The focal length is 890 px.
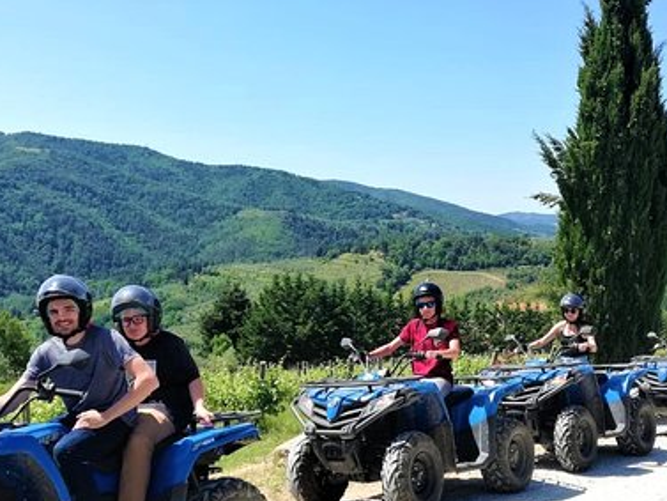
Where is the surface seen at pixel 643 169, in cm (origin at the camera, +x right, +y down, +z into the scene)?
(633, -166, 1811)

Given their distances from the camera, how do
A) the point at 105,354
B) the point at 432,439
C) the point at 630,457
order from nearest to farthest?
the point at 105,354
the point at 432,439
the point at 630,457

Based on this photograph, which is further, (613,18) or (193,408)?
(613,18)

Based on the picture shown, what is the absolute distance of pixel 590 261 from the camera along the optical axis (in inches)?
711

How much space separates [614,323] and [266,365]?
714 cm

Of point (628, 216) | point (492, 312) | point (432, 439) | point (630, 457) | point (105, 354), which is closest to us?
point (105, 354)

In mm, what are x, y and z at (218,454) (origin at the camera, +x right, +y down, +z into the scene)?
(-782, 1385, 6022)

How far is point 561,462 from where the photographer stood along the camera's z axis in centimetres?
1015

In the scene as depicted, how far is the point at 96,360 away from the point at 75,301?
37cm

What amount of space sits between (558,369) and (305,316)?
6451cm

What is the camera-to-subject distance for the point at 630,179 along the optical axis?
18.1 m

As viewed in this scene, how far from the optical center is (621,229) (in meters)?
18.0

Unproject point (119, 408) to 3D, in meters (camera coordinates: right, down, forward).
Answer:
(-1.24, 0.91, 5.13)

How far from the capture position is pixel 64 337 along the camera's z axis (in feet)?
17.9

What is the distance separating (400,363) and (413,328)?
0.47 metres

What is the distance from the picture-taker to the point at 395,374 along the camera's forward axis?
9092mm

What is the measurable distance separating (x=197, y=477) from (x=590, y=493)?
15.5ft

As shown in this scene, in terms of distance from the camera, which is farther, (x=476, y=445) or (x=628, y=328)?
(x=628, y=328)

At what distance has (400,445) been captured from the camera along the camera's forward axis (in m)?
7.75

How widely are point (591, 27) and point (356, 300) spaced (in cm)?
6006

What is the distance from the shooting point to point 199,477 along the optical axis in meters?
6.13

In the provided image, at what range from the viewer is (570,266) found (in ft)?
60.2
